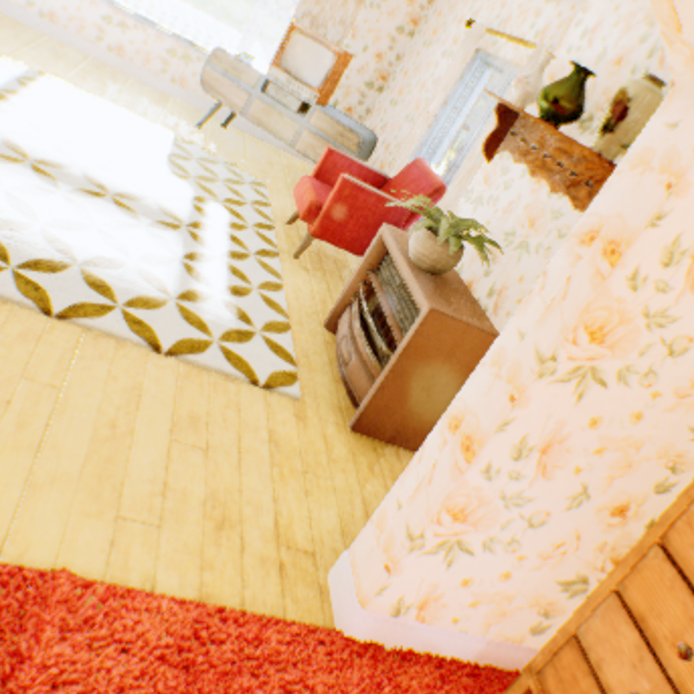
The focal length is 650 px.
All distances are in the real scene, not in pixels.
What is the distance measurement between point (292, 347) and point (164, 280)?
913mm

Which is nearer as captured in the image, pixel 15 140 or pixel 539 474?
pixel 539 474

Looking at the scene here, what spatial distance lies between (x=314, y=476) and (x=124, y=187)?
9.46 feet

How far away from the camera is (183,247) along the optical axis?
4.58 m

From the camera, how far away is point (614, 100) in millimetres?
3041

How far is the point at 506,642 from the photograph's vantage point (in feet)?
9.54

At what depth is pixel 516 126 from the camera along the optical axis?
428 cm

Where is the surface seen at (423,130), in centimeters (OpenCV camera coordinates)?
(78, -220, 626)

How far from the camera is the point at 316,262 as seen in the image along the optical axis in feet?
19.0

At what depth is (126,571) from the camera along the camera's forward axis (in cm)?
243

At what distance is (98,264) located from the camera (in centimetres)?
385

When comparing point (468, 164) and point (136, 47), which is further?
point (136, 47)

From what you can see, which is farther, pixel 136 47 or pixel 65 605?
pixel 136 47

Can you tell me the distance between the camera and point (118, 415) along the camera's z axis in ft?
9.86

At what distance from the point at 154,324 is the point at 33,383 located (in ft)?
2.86

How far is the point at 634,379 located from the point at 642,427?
24 cm

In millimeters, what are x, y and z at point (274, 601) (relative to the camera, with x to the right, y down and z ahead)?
(-275, 948, 2661)

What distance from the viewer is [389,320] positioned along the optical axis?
398 centimetres

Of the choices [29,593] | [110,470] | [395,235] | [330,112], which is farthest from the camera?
[330,112]

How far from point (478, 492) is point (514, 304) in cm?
160

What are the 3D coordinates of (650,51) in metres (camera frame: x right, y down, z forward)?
(1.66, -1.62, 3.31)

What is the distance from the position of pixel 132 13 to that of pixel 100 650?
7.46 m

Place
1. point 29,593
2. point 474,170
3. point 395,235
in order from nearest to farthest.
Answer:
point 29,593, point 395,235, point 474,170
